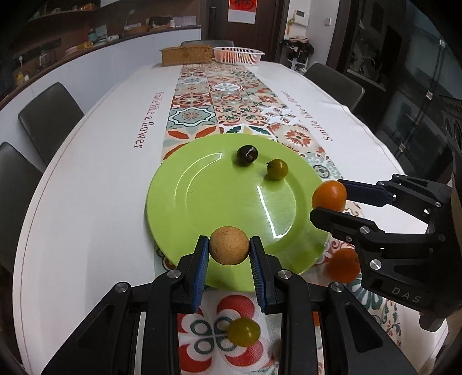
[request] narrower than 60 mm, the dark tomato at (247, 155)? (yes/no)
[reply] Yes
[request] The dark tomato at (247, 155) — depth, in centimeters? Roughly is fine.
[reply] Roughly 23 cm
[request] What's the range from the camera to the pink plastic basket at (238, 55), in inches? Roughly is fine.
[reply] Roughly 27 in
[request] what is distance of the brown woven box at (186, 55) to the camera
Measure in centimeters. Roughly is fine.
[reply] Roughly 66 cm
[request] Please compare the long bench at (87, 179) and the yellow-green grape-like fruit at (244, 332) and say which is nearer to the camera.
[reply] The yellow-green grape-like fruit
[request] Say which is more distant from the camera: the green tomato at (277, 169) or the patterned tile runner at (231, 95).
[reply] The patterned tile runner
